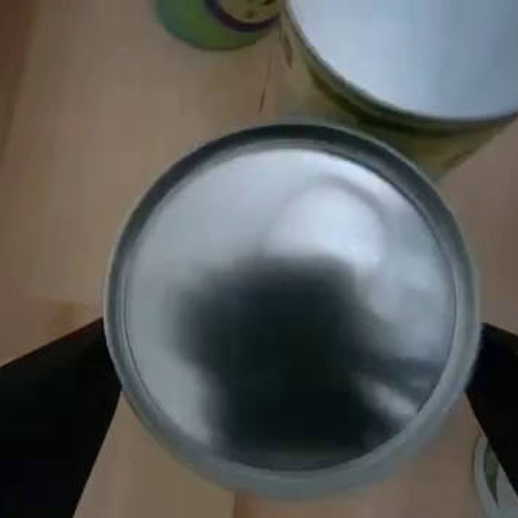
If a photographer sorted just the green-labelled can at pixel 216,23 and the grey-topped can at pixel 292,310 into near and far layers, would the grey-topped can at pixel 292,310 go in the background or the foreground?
The foreground.
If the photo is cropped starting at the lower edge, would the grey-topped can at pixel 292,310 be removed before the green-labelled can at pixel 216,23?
Yes.
